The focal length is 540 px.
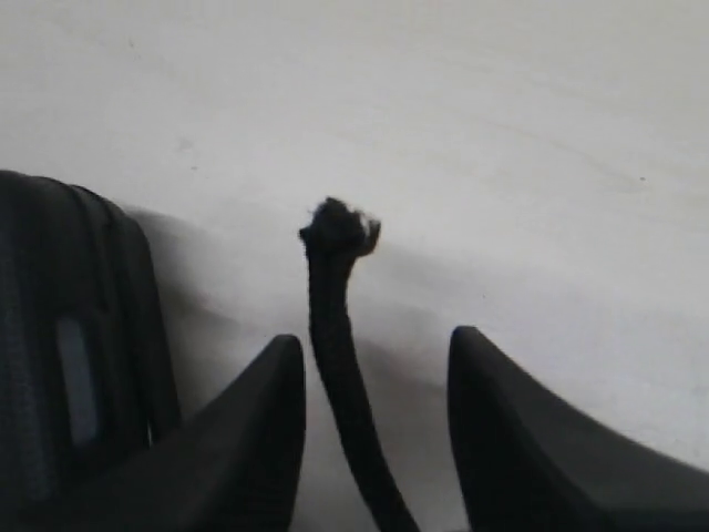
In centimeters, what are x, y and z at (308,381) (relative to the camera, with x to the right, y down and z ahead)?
(-1.3, 4.0, 15.7)

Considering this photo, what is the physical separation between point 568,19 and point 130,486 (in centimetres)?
17.0

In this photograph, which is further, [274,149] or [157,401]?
[274,149]

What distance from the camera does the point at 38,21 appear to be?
0.174 meters

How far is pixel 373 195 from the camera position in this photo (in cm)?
16.4

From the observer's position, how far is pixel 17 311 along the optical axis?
10.5cm

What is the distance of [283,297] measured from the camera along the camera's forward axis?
16.0 centimetres

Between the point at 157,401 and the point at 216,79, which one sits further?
the point at 216,79

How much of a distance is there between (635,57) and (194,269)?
0.483 ft

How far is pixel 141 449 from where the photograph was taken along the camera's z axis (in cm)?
11.9

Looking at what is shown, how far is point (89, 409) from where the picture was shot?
0.109 m

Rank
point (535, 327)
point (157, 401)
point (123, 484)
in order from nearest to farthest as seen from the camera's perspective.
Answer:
point (123, 484), point (157, 401), point (535, 327)

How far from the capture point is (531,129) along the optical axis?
0.165 meters

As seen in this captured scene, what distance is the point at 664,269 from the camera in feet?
0.515

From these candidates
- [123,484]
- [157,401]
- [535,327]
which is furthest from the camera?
[535,327]

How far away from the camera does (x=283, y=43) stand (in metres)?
0.172

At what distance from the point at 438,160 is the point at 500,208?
0.023 meters

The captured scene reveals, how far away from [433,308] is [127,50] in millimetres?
124

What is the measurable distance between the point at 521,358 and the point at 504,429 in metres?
0.081

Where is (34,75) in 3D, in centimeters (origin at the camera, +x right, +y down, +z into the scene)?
(-9.9, -5.2, 17.2)

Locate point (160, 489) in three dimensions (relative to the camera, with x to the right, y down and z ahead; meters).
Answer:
(-0.021, 0.027, 0.061)

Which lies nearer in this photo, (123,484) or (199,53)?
(123,484)

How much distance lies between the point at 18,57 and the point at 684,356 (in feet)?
0.713
